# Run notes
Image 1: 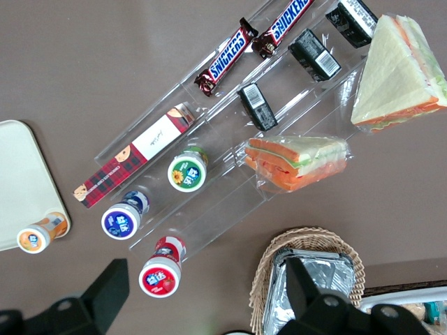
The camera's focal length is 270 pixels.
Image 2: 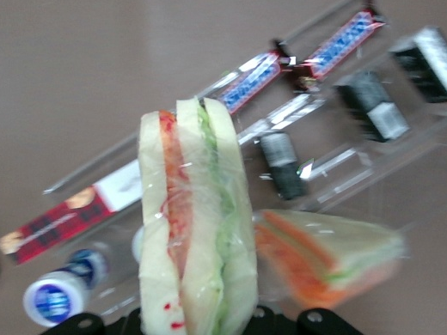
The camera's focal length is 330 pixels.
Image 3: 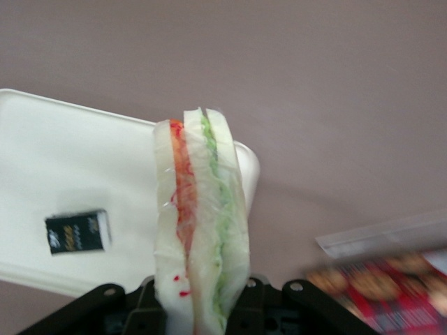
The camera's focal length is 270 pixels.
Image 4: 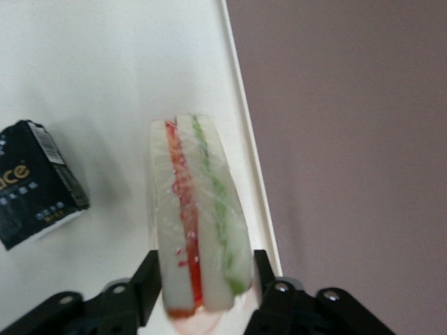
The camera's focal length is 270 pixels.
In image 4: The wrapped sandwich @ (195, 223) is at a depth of 5.0 inches.
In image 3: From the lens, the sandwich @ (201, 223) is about 4.1 inches away.
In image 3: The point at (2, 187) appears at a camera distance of 15.1 inches.
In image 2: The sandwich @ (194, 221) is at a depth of 4.2 inches.
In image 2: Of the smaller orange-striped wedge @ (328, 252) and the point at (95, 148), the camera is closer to the smaller orange-striped wedge @ (328, 252).
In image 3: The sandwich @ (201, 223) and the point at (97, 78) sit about 13.7 inches from each other.
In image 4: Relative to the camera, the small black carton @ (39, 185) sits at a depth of 6.8 inches.
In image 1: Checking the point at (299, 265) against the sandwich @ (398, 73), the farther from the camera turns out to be the sandwich @ (398, 73).
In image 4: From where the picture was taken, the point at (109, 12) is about 8.8 inches away.
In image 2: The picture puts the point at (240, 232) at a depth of 4.3 inches.
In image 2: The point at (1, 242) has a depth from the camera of 20.5 inches.
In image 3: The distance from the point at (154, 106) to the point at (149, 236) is 7.2 inches.
